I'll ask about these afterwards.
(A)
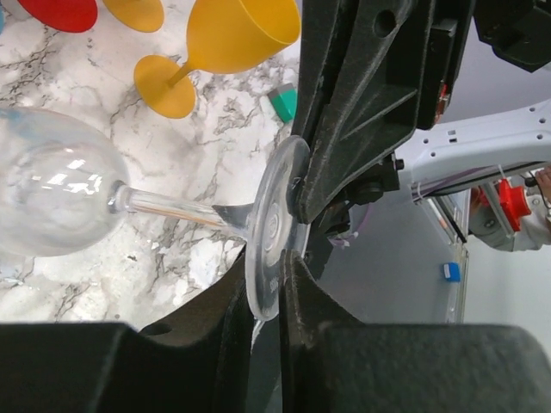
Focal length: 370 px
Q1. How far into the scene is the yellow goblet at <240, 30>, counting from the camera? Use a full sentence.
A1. The distance from the camera to the yellow goblet at <240, 30> is 11.9 inches.

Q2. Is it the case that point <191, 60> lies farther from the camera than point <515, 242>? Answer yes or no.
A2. no

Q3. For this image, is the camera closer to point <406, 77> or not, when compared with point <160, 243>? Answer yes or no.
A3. yes

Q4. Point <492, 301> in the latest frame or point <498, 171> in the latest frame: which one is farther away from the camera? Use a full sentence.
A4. Comparing how far point <492, 301> in the latest frame and point <498, 171> in the latest frame are from the camera, the farther is point <492, 301> in the latest frame.

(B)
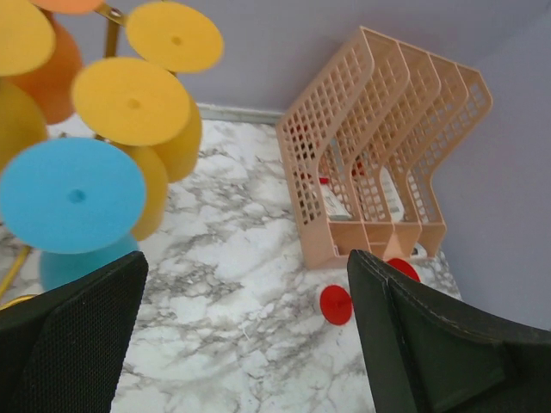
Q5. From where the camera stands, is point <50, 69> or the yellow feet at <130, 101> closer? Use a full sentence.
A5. Comparing point <50, 69> and the yellow feet at <130, 101>, the smaller distance from the camera belongs to the yellow feet at <130, 101>.

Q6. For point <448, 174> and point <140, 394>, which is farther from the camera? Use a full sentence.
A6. Given point <448, 174> and point <140, 394>, the farther one from the lens is point <448, 174>.

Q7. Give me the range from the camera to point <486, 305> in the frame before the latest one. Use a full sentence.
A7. Seen from the camera, point <486, 305> in the frame before the latest one lies at a depth of 87.0 inches.

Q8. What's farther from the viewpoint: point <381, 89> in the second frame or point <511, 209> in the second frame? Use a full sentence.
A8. Looking at point <381, 89> in the second frame and point <511, 209> in the second frame, the one further back is point <511, 209> in the second frame.

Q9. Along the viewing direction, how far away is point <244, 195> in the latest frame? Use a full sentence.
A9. The z-distance from the camera to point <244, 195> in the latest frame is 27.2 inches.

